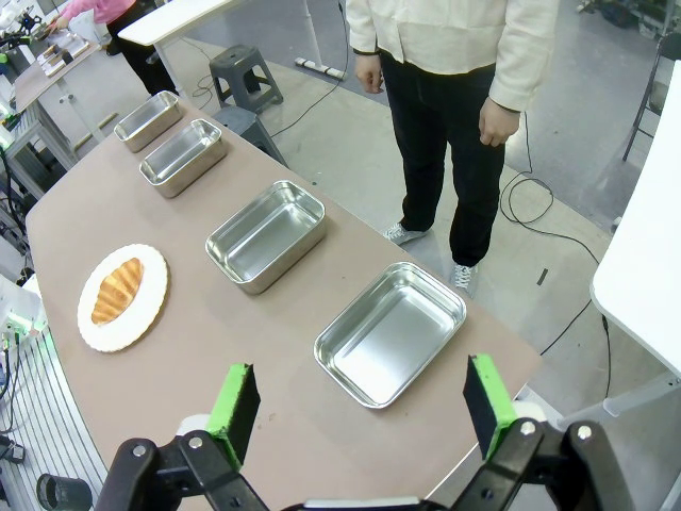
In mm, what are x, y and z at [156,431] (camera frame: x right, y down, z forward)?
(-282, 257, 503)

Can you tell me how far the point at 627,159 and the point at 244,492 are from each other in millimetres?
2376

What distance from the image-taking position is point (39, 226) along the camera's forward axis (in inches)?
32.88

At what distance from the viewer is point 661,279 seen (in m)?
0.48

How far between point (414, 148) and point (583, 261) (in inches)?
36.58

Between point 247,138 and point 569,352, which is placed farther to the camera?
point 247,138

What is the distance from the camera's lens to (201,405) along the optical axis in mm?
517

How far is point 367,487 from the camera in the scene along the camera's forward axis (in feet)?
1.40

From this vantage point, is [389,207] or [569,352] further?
[389,207]

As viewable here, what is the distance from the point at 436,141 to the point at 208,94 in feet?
7.23

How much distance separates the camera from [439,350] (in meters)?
0.47

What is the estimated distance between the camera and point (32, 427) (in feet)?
2.26

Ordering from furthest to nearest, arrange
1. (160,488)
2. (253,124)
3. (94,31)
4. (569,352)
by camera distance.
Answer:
1. (94,31)
2. (253,124)
3. (569,352)
4. (160,488)

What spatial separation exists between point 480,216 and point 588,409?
2.305ft

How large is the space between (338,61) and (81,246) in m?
2.35

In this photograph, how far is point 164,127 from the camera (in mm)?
894

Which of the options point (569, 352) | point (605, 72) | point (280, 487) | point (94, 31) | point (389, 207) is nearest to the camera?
point (280, 487)

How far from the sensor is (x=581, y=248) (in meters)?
1.48

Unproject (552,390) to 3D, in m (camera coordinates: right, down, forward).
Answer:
(0.773, 0.464, 1.210)

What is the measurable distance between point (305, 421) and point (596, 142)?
7.128 feet

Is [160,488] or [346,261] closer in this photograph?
[160,488]

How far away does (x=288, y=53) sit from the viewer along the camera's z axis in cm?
274.4

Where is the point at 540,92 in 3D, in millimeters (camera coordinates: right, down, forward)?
(1266, -1089, 2061)
